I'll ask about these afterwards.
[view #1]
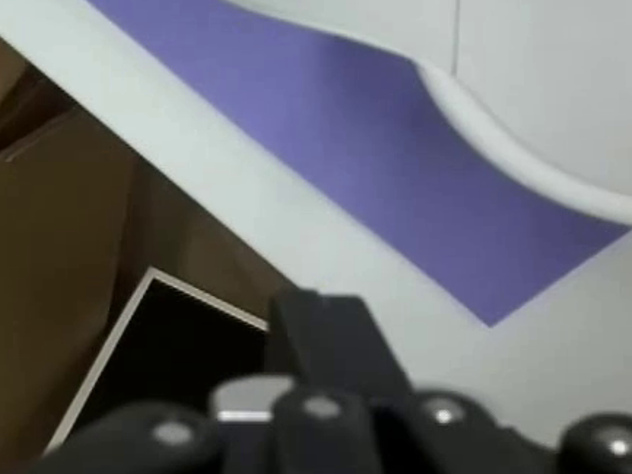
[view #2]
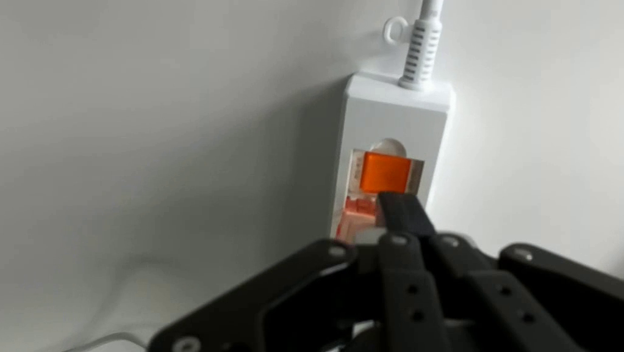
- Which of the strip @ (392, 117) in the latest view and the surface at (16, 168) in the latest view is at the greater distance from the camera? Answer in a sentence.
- The surface at (16, 168) in the latest view is further away.
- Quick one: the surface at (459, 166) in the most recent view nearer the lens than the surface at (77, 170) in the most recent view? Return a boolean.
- true
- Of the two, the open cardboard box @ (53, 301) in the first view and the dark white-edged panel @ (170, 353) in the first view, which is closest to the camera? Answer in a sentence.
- The open cardboard box is closer.
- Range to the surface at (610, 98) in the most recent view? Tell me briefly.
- Estimated at 20.8 centimetres.
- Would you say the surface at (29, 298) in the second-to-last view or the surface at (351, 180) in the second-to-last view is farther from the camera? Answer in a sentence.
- The surface at (29, 298) in the second-to-last view is the more distant one.
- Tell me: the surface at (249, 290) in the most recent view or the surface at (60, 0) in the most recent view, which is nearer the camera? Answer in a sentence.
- The surface at (249, 290) in the most recent view is nearer the lens.
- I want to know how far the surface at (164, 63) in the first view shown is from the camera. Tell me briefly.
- 45.0 centimetres from the camera.
